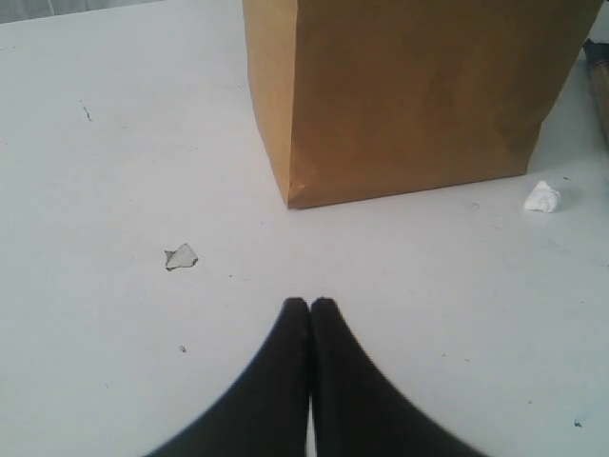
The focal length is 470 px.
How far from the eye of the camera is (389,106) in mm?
305

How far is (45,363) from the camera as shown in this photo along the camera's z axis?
252mm

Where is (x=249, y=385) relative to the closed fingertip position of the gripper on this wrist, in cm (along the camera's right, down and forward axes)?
(-1.0, -0.3, -4.2)

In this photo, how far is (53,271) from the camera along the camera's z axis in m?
0.30

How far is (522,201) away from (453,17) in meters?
0.17

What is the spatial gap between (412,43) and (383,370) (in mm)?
188

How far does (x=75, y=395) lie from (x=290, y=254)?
14.7 centimetres

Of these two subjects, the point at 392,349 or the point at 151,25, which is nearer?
the point at 392,349

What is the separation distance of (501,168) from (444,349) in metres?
0.18

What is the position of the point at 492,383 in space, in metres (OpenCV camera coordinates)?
(0.101, 0.094, 0.253)

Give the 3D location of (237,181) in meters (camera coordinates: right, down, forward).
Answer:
(-0.053, -0.021, 0.376)

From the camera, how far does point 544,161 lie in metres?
0.41

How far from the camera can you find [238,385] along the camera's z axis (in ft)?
0.26

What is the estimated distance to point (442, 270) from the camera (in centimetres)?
31.3

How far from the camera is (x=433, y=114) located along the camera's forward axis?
320mm

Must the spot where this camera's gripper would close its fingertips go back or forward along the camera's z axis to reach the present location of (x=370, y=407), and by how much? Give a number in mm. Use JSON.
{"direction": "back", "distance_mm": 49}

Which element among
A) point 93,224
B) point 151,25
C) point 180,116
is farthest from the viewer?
point 151,25

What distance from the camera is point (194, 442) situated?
61 mm

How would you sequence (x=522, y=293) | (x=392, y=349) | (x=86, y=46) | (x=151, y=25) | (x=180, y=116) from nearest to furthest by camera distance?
(x=392, y=349) < (x=522, y=293) < (x=180, y=116) < (x=86, y=46) < (x=151, y=25)

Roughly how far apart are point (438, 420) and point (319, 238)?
0.14 meters

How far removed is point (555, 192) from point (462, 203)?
0.07 m

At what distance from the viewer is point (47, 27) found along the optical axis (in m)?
0.59

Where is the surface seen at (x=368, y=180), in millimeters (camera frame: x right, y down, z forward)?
(49, -20, 348)

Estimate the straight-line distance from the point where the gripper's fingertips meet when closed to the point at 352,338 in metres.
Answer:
0.03

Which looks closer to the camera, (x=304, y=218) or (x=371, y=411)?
(x=371, y=411)

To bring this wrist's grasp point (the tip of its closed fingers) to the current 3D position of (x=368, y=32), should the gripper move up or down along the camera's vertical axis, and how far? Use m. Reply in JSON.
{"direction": "up", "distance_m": 0.131}
